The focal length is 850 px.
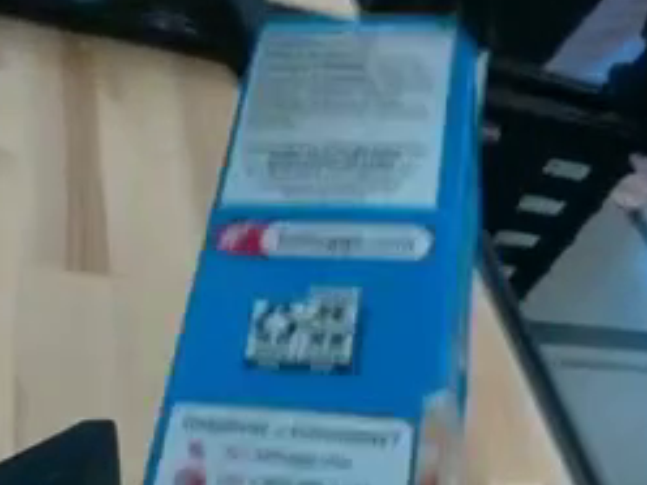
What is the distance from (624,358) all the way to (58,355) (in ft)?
6.51

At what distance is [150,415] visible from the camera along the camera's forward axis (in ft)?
1.21

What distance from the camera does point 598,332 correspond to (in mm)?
2169

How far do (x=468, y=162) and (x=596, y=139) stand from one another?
65.0 centimetres

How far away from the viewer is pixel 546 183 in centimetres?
76.7

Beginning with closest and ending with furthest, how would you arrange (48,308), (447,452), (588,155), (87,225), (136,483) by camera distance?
1. (447,452)
2. (136,483)
3. (48,308)
4. (87,225)
5. (588,155)

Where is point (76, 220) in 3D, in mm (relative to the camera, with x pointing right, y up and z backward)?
(-128, 11, -440)

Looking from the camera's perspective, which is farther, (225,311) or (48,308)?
(48,308)

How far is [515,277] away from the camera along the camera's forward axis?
2.773ft

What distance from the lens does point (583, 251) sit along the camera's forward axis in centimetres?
245.3

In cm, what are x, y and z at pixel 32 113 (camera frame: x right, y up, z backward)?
(-16.7, 7.4, -49.1)

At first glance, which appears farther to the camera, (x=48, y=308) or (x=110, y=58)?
(x=110, y=58)

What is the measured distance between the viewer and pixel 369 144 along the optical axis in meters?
0.14

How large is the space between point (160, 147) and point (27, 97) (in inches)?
3.19

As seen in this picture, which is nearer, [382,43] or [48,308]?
[382,43]

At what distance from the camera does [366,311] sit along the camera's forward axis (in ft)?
0.42

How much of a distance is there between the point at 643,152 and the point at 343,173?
0.70 m

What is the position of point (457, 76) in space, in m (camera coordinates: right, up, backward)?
(0.023, 0.028, -0.149)

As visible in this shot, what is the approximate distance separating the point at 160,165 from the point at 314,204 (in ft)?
1.23

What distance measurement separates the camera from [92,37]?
57.3 cm

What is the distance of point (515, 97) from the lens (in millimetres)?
723

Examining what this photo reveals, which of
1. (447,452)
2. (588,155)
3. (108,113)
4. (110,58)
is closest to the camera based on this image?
(447,452)
